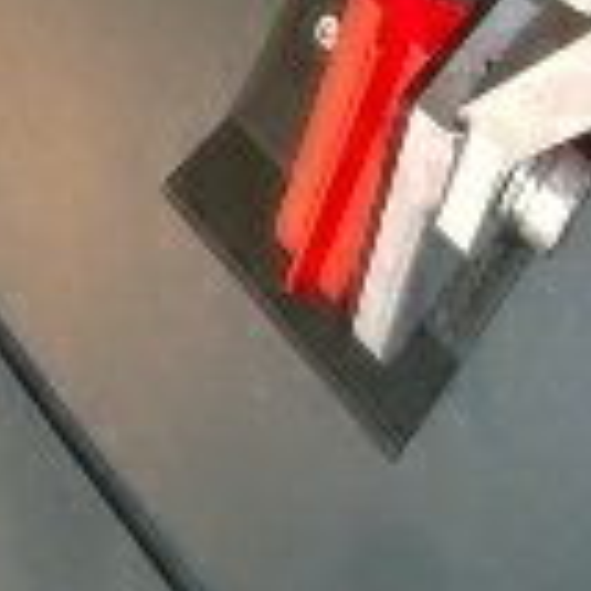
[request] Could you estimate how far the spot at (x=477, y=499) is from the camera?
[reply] roughly 13.9 in
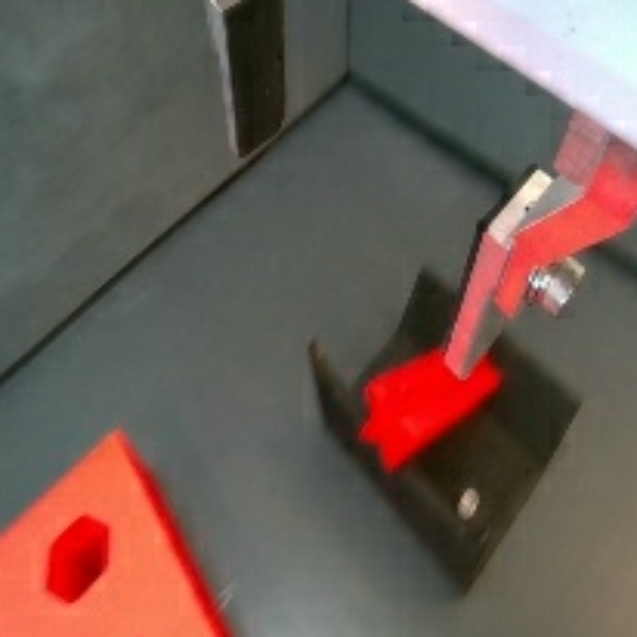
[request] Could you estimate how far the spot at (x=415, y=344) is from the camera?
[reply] roughly 13.7 in
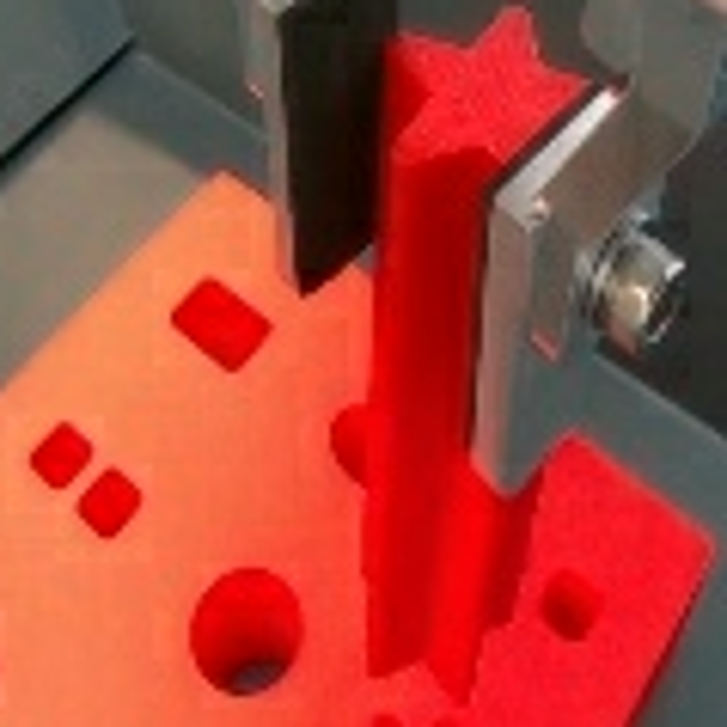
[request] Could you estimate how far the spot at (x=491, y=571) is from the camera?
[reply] roughly 6.8 in
